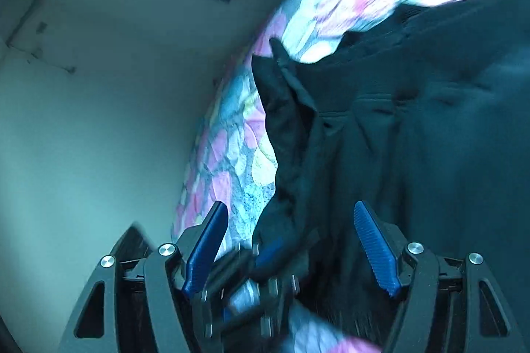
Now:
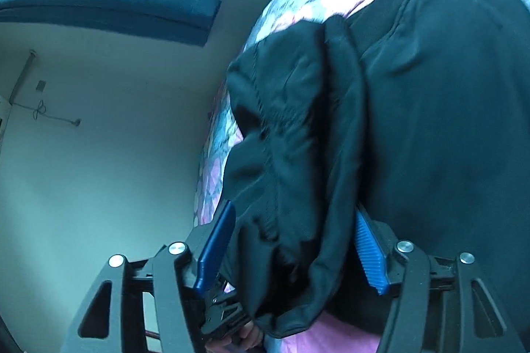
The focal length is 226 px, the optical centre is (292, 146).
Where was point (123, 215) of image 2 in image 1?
[106, 177]
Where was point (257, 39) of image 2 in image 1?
[303, 2]
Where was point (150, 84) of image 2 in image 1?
[158, 39]
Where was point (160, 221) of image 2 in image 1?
[145, 188]
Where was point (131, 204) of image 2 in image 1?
[117, 166]
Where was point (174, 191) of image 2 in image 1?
[164, 157]
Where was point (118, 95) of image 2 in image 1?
[121, 46]
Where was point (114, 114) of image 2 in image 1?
[113, 66]
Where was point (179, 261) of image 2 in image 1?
on the gripper
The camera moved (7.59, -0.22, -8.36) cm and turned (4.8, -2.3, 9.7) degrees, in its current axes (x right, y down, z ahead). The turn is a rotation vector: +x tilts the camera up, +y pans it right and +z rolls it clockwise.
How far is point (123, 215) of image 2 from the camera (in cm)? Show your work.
Match in image 1: (106, 177)
Lens distortion: too large to triangulate
Estimated depth ~ 93.2 cm
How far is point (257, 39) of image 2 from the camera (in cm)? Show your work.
Match in image 1: (303, 2)
Lens distortion: too large to triangulate
Estimated depth ~ 51.2 cm
